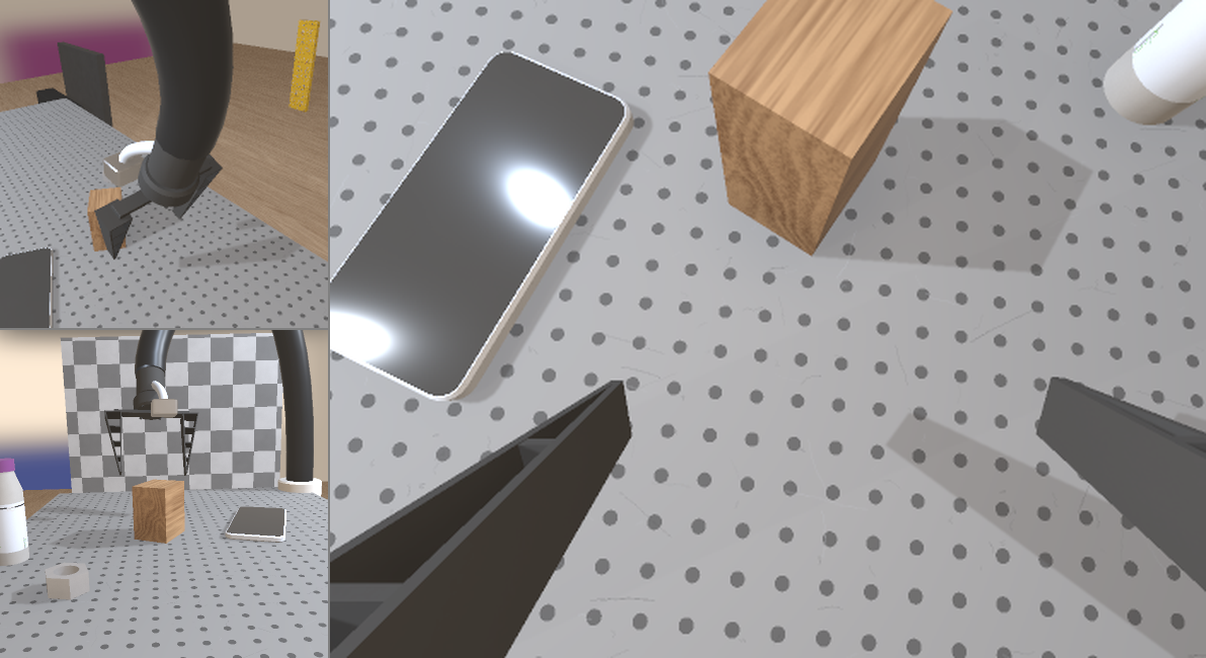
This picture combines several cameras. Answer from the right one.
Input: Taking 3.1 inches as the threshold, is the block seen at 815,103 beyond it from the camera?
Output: Yes
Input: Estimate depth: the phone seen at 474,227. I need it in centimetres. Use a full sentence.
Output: The camera sees the phone seen at 474,227 at a depth of 15.9 centimetres.
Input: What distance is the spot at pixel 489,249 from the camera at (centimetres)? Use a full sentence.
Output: The range from the camera to the spot at pixel 489,249 is 15.7 centimetres.
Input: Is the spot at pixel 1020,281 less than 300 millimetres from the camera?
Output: Yes
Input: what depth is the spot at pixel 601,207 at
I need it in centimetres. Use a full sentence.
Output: From where the picture was taken, the spot at pixel 601,207 is about 17.1 centimetres away.
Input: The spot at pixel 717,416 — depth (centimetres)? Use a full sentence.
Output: The range from the camera to the spot at pixel 717,416 is 15.6 centimetres.
